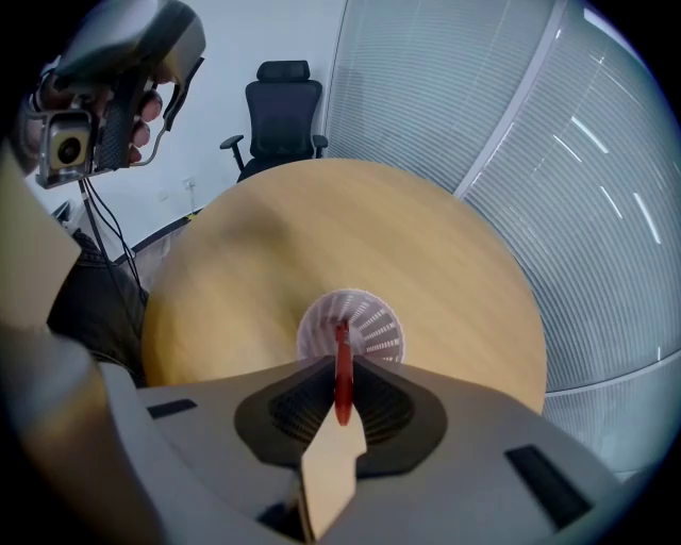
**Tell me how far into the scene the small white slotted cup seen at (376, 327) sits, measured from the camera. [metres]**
0.159 meters

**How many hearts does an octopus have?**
Three hearts

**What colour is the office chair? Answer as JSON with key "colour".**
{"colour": "black"}

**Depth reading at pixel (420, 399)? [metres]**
0.053 meters

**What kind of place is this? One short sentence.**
It looks like an office room with a glass wall and blinds.

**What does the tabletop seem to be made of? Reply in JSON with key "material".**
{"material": "wood"}

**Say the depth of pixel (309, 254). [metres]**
0.265 meters

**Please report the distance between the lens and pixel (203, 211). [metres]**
0.279 meters

